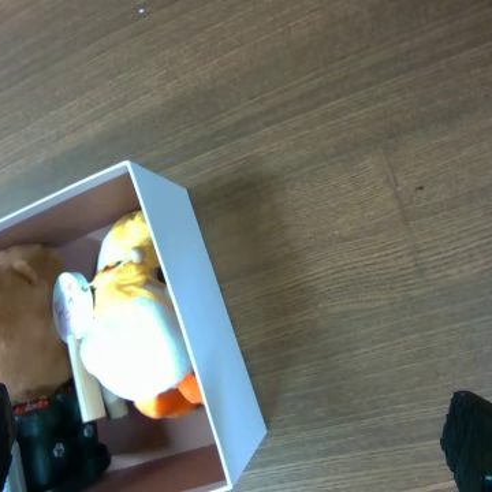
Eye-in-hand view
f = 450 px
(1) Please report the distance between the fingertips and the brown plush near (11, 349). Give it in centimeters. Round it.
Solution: 24
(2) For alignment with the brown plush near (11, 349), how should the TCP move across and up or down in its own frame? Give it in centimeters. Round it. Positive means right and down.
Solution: (-15, 11)
